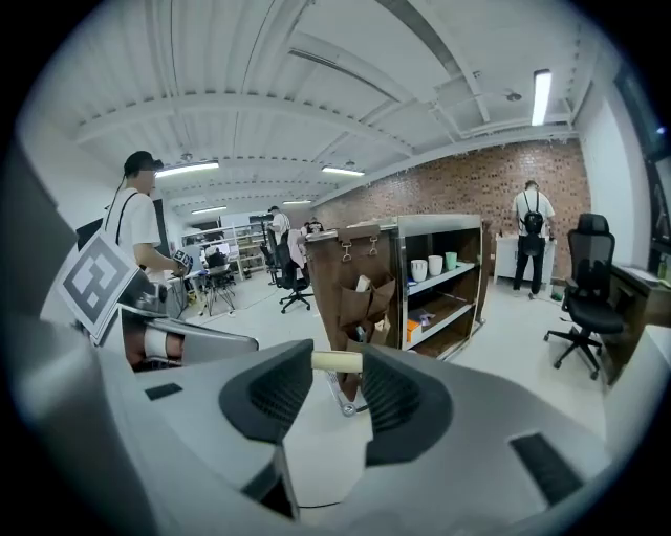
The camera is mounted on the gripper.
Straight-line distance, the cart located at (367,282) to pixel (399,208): 389 centimetres.
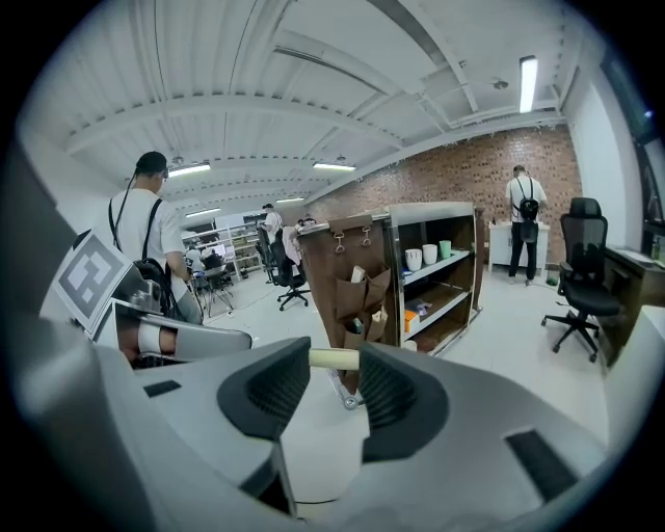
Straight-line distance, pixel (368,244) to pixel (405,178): 369 centimetres.
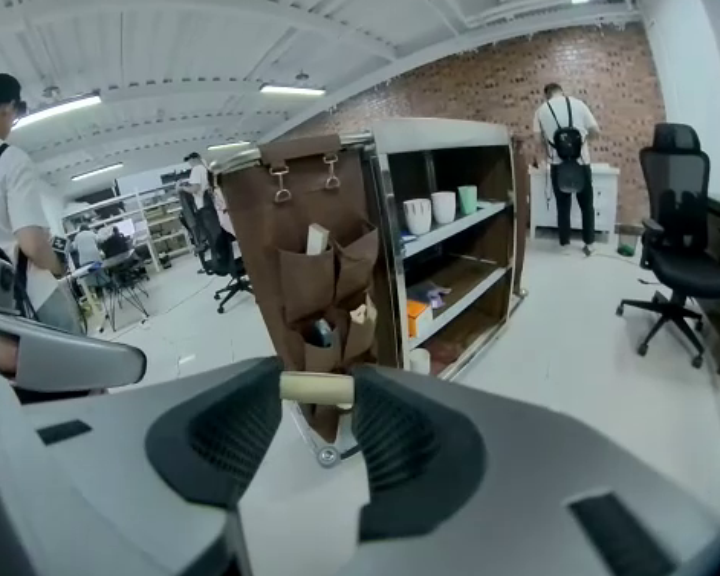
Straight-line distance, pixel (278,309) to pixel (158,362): 179 centimetres.
